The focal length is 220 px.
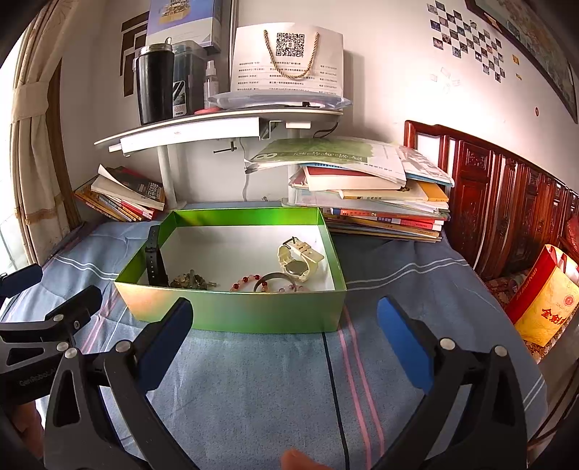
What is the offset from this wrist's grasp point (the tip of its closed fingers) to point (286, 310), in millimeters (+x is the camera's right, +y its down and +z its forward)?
(-1, 42, 93)

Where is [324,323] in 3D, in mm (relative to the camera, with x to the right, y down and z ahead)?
(42, 100, 237)

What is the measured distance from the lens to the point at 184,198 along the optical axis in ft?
2.07

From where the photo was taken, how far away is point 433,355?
58 millimetres

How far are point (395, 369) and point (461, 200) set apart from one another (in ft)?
2.21

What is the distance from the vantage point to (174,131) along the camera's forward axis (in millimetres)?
274

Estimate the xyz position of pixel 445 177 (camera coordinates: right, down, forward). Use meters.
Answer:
(0.276, -0.100, 0.307)

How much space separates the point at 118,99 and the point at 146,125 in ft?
1.37

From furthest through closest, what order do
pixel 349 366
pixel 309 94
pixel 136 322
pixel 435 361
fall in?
pixel 309 94 > pixel 136 322 > pixel 349 366 > pixel 435 361

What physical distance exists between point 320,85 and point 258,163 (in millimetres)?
234

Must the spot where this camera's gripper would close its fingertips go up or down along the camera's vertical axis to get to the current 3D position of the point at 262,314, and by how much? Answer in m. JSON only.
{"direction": "down", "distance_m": 0.048}

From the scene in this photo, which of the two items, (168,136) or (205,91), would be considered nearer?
(168,136)

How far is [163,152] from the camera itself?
0.49m

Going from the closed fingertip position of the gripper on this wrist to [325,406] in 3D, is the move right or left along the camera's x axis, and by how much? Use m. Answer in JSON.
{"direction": "right", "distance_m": 0.037}

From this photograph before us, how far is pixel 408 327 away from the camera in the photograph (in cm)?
7.6

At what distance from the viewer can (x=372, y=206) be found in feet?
1.21

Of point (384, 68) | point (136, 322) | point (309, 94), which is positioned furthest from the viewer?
point (384, 68)

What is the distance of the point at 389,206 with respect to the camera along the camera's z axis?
36.7cm

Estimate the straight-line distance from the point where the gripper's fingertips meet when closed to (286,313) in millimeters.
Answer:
107

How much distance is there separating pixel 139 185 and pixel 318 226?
49.5 centimetres

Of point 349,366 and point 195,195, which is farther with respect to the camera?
point 195,195

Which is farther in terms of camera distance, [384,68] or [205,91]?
[384,68]

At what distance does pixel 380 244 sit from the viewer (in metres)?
0.39

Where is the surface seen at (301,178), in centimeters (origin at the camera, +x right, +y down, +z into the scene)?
(3.0, -11.3, 43.3)

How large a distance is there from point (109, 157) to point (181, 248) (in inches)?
19.90

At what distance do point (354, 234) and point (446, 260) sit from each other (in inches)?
7.80

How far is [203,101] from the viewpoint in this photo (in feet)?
1.26
